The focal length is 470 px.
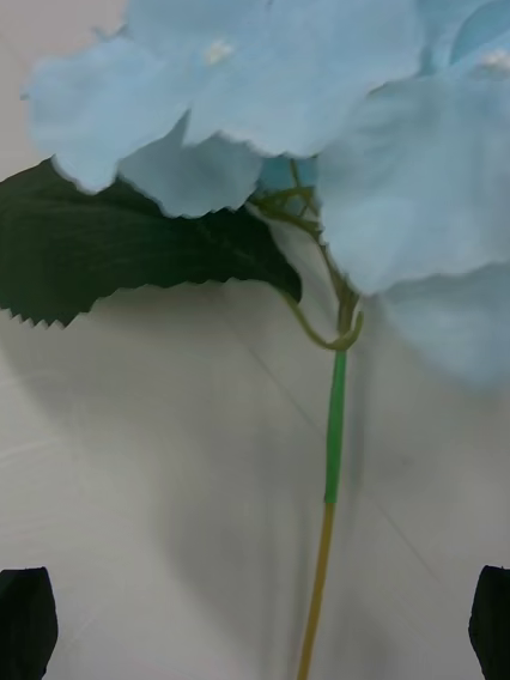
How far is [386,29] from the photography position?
0.07 m

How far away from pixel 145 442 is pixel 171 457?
0.033 feet

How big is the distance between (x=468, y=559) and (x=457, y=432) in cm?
4.2

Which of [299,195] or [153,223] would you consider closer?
[153,223]

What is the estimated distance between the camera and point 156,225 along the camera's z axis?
0.423 feet

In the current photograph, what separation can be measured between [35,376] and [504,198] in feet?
0.47

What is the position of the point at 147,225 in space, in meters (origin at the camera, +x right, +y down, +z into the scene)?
(-0.029, -0.031, 0.129)

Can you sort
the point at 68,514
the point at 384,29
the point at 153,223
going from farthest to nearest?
the point at 68,514
the point at 153,223
the point at 384,29

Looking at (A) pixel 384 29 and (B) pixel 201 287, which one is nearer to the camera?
(A) pixel 384 29

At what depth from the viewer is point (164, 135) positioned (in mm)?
81

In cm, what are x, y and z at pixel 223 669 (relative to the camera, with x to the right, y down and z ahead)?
(-1.0, 10.4, 14.4)

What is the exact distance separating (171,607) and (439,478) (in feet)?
0.32

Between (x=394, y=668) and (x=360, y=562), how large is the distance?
3.5 cm

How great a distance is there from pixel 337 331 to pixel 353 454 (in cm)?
4.2

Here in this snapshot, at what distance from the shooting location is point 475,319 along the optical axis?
3.22 inches

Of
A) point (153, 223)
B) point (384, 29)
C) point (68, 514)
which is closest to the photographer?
point (384, 29)

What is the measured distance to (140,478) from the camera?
152 millimetres

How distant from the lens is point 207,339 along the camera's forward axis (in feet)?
0.53

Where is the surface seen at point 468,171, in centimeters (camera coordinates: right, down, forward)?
(3.5, -2.7, 7.6)

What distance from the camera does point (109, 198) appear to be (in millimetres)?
136

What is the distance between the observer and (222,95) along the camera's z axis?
0.08 m

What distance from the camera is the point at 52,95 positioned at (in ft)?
0.29
